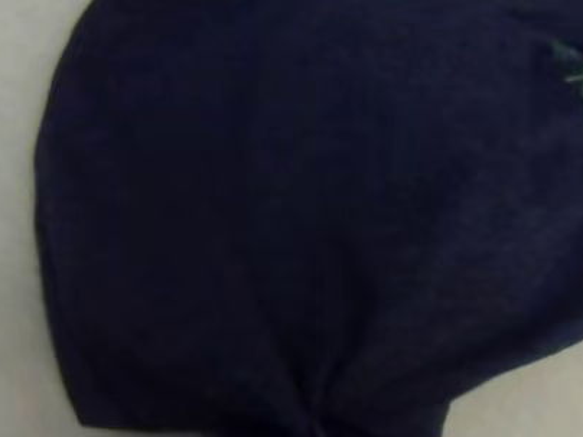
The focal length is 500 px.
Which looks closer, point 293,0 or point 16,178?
point 16,178

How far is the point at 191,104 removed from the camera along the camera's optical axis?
0.531 feet

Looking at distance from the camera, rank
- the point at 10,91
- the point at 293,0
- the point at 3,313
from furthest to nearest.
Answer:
the point at 293,0
the point at 10,91
the point at 3,313

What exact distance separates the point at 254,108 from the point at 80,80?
60 millimetres

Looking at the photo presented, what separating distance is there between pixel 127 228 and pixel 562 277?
0.502 feet

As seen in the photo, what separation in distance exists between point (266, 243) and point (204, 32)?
85mm

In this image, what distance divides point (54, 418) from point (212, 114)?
10.7 centimetres

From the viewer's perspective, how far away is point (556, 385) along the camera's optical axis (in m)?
0.199

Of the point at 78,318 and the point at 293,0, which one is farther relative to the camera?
the point at 293,0

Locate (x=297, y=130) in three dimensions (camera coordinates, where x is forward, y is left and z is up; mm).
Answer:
(169, -2, 30)

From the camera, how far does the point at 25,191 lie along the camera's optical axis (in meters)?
0.137

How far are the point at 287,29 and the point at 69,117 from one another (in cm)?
8.8

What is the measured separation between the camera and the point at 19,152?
140 mm

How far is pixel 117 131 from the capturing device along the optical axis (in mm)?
150

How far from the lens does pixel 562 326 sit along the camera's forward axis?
166 mm

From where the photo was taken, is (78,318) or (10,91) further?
(10,91)

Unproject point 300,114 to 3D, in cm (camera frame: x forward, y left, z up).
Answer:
(17.1, -0.3, 3.6)

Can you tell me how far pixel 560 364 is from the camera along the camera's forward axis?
20.5cm

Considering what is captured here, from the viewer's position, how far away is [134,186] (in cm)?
14.5

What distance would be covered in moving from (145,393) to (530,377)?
6.43 inches

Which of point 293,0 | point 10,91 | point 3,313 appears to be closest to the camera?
point 3,313

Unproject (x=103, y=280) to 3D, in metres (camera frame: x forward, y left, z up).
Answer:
(0.129, 0.052, -0.016)

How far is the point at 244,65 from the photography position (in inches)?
6.82
